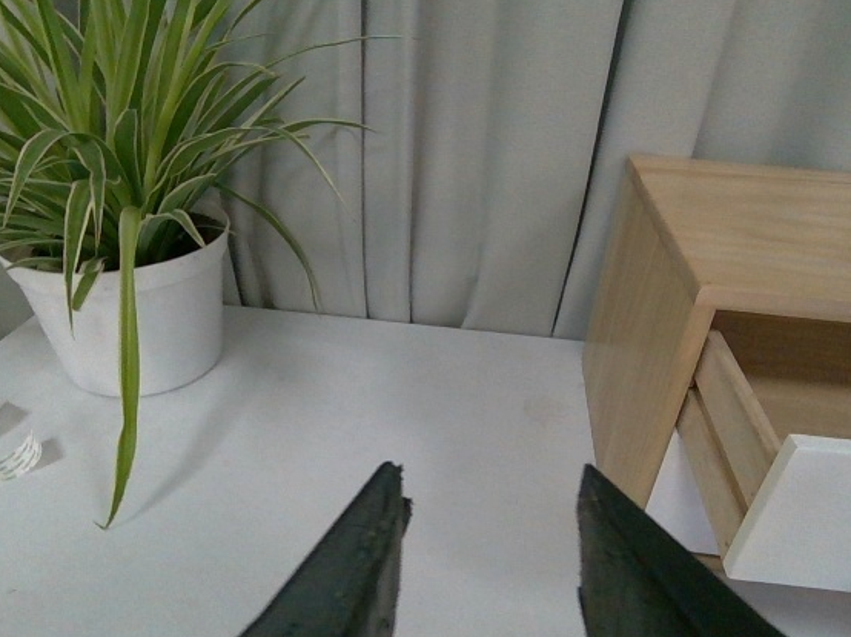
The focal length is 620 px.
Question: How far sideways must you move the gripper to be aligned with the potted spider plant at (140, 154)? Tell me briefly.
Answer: 219 millimeters to the left, more or less.

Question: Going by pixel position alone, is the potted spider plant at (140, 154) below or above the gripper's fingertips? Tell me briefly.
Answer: The potted spider plant at (140, 154) appears above the gripper's fingertips in the shot.

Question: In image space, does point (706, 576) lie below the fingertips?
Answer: Yes.

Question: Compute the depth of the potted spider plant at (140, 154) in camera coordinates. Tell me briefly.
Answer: Estimated at 447 millimeters.

